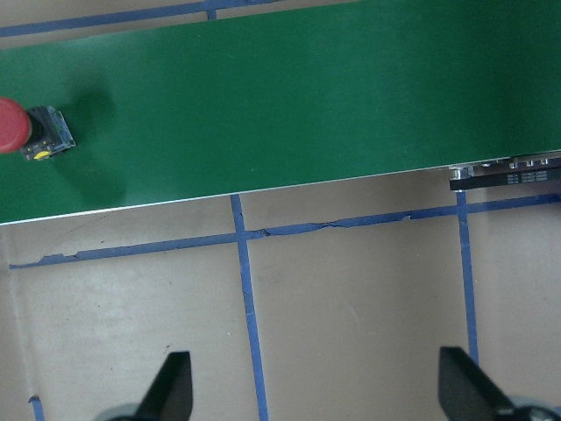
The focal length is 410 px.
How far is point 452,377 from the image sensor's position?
133 millimetres

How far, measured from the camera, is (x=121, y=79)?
1.154 feet

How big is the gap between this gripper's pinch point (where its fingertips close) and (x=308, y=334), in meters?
0.295

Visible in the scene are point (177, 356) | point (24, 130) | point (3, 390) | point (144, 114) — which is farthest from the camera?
point (3, 390)

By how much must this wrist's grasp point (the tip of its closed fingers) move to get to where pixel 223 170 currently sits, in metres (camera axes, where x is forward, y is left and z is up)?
(0.196, 0.064, 0.093)

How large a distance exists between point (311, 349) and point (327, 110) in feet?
0.840

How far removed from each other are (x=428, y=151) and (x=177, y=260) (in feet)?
0.894

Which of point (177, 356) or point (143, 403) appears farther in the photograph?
point (177, 356)

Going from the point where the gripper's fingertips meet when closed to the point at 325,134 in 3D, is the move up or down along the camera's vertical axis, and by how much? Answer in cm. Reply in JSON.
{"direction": "up", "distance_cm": 12.4}

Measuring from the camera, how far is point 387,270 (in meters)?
0.439

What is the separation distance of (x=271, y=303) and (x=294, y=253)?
5.9 centimetres

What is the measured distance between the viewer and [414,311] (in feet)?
1.456

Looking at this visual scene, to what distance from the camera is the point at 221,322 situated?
1.451 ft

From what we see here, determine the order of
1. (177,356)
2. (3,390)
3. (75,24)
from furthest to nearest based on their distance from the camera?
1. (3,390)
2. (75,24)
3. (177,356)

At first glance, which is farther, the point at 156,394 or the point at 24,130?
the point at 24,130

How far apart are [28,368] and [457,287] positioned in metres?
0.476

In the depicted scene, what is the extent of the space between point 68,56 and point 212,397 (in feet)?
1.213

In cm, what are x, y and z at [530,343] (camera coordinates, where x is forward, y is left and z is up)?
(44.9, -27.5, -14.7)

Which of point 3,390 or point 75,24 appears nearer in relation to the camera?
point 75,24

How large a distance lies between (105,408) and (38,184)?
0.849 feet

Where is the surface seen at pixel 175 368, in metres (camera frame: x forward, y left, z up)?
(0.130, 0.034, -0.050)

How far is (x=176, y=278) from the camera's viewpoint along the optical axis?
437 millimetres

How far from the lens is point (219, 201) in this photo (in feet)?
1.409

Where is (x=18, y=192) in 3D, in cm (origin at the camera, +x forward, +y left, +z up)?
(36.0, 23.4, 1.6)

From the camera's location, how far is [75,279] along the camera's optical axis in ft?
1.427

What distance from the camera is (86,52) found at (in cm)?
34.9

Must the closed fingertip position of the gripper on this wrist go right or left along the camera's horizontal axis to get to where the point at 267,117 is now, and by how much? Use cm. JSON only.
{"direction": "left", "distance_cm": 2.4}
